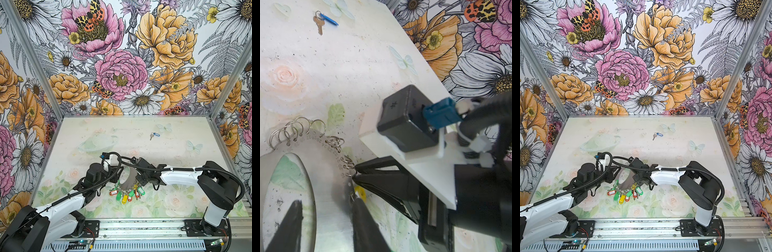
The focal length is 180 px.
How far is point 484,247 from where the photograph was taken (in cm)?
38.9

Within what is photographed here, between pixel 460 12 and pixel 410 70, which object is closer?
pixel 410 70

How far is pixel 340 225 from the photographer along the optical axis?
0.20 m

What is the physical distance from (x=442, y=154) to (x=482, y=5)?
0.70 m

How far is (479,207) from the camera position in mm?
171

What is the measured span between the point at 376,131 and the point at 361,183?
11.4 centimetres

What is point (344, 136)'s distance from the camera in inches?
10.34

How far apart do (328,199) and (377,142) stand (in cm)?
11.2

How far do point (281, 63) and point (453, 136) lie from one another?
0.761 feet

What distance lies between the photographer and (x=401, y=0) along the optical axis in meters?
0.78

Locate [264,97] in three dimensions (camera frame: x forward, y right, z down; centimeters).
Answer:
(18.9, -14.9, -3.2)

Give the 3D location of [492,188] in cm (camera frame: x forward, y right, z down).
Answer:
(17.1, 7.4, 4.2)

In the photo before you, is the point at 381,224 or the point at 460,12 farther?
the point at 460,12

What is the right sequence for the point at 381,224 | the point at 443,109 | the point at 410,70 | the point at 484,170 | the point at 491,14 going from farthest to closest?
the point at 491,14
the point at 410,70
the point at 381,224
the point at 484,170
the point at 443,109

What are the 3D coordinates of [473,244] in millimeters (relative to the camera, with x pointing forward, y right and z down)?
(371, 132, 179)

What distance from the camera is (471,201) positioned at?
0.17 m

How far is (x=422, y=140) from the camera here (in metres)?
0.13

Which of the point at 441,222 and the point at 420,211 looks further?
the point at 420,211

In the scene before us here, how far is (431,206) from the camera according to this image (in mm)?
172

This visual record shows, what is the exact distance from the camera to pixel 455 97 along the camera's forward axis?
0.76m

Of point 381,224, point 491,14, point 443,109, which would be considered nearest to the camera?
point 443,109

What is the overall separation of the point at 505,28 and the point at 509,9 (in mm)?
50

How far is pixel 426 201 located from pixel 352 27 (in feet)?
1.34
